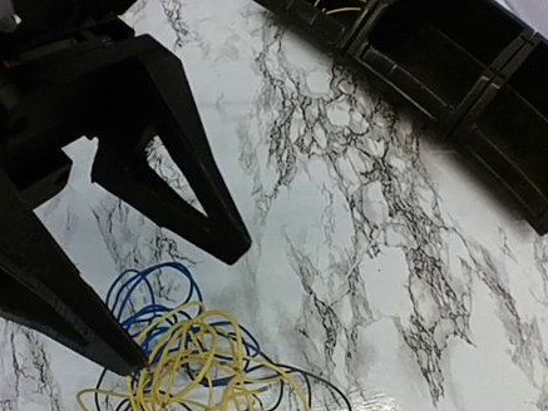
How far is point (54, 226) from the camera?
0.308 metres

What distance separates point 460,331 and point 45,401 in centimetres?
31.1

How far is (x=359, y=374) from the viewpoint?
284mm

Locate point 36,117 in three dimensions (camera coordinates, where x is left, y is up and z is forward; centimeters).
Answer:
(7.0, 2.8, 11.5)

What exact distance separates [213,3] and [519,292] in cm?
42.7

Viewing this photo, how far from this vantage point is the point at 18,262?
89 mm

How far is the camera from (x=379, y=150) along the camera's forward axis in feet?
1.233

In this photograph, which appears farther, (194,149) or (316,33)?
(316,33)

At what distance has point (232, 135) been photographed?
365 mm

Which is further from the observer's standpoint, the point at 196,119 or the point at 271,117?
the point at 271,117

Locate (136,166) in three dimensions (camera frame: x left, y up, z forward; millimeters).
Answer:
(55, 16, 167)

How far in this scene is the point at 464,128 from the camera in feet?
1.135

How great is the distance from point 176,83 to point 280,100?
25.4 cm

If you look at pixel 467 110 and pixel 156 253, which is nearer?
pixel 156 253

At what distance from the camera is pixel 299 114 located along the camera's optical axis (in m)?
0.384

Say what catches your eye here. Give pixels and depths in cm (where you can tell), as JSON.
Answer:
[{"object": "cables", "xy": [202, 392]}, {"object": "black bin", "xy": [528, 192], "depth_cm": 32.9}]

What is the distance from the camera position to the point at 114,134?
0.159m

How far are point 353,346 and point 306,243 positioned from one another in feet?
0.276
